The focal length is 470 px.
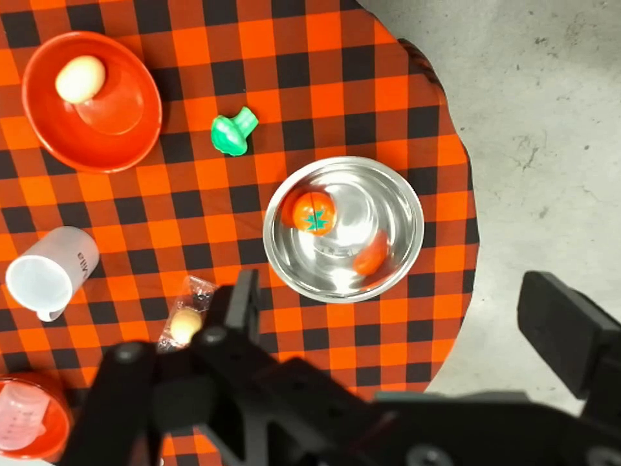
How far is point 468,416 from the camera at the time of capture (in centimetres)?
9.4

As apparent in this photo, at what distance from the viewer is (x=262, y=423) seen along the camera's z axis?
0.094 metres

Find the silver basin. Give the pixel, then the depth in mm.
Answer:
[358,195], 643 mm

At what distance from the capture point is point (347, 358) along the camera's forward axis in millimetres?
762

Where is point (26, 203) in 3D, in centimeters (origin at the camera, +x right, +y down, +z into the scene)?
(-39.4, -4.1, 64.7)

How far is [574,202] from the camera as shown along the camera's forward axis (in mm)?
1478

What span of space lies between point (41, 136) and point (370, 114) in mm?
403

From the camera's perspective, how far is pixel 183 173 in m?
0.636

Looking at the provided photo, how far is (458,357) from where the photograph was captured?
5.664 feet

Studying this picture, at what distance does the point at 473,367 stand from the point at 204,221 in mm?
1408

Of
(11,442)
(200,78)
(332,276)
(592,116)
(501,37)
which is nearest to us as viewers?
(200,78)

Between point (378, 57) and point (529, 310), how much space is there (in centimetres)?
48.7

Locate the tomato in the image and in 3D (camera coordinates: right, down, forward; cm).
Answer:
(314,213), at (0.4, -2.6, 62.0)

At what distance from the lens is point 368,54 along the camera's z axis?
0.580 meters

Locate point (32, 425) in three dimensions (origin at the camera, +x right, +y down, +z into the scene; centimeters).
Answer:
(-42.9, 29.8, 72.1)

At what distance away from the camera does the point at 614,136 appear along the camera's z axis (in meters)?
1.389

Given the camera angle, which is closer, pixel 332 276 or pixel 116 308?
pixel 332 276

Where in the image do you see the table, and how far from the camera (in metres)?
(195, 219), 0.664 metres

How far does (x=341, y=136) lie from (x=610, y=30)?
1.069 meters

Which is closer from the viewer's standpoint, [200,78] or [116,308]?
[200,78]
